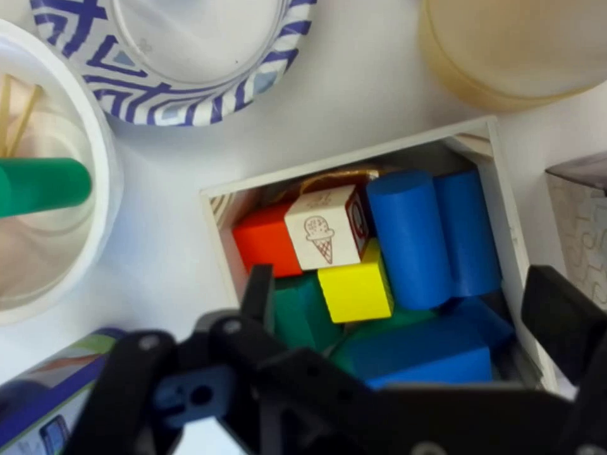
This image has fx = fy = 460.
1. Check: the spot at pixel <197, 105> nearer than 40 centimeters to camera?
yes
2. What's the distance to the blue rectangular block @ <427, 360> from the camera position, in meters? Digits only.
0.195
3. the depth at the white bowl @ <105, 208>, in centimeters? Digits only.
22.2
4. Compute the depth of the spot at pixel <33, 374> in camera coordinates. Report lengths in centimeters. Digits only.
23.0
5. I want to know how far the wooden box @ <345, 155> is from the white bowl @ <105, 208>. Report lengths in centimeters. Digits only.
11.9
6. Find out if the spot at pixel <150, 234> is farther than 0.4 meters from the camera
no
